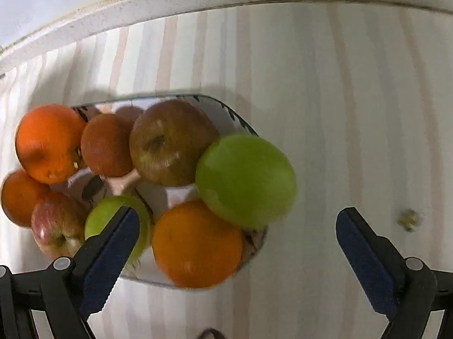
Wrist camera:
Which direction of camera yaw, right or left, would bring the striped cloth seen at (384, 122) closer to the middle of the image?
right
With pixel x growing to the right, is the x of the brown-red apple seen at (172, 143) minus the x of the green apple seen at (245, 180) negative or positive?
negative
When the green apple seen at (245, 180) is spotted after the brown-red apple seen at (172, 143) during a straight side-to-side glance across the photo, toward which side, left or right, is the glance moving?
right
